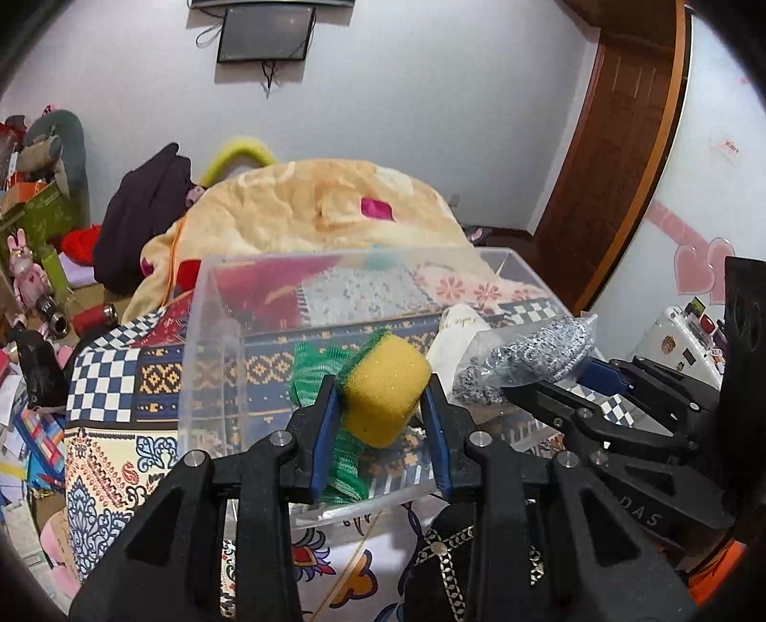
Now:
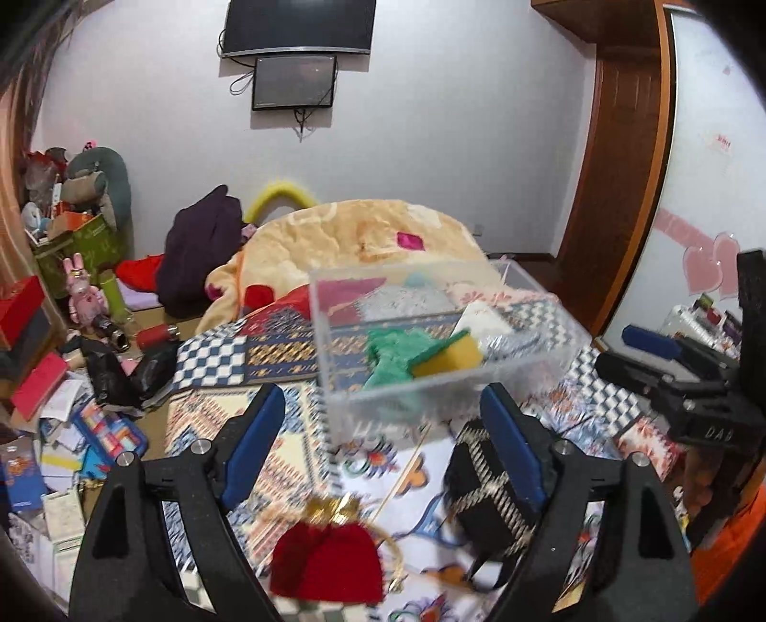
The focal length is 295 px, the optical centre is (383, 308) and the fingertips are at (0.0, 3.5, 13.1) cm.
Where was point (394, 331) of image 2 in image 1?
[332, 353]
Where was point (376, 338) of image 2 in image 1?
[302, 367]
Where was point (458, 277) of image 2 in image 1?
[432, 259]
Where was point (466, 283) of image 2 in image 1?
[442, 268]
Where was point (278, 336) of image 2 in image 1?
[180, 349]
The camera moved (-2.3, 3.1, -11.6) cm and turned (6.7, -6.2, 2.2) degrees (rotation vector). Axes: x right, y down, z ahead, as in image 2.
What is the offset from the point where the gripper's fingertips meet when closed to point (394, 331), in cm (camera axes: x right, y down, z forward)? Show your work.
In image 1: (332, 353)
Lens distortion: small
Corrected for the turn = (332, 353) rotated by (-6.7, 6.2, -2.2) degrees = (366, 390)
Parallax in y = 390 - 331 = 59 px
Pixels from centre = 390 - 308 = 82 px
Depth = (focal length × move down - pixels from centre × move ahead) / parallax = (295 × 3.1 - 82 × (-11.6)) / 59 = (914.5 - (-951.2)) / 59 = 1865.7 / 59 = 31.6 cm
Right of the camera = (x - centre x) × depth / focal length = (394 - 383) × 31.6 / 295 = 1.2 cm
Down from the camera = (y - centre y) × depth / focal length = (331 - 308) × 31.6 / 295 = 2.5 cm
Offset = (right, down, depth) - fingertips = (1.2, 2.5, 31.6) - (0.0, 3.5, 13.1) = (1.2, -1.0, 18.5) cm
Is that point where the fingertips would close? no
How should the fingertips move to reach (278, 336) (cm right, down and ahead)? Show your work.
In image 1: (180, 349)
Lens distortion: too large to triangulate
Depth ≈ 32.3 cm
Right of the camera ≈ -12.1 cm
Down from the camera ≈ 3.2 cm
Offset = (right, down, depth) - fingertips = (-12.1, 3.2, 32.3) - (0.0, 3.5, 13.1) = (-12.1, -0.3, 19.2) cm
Is that point where the fingertips would close? no
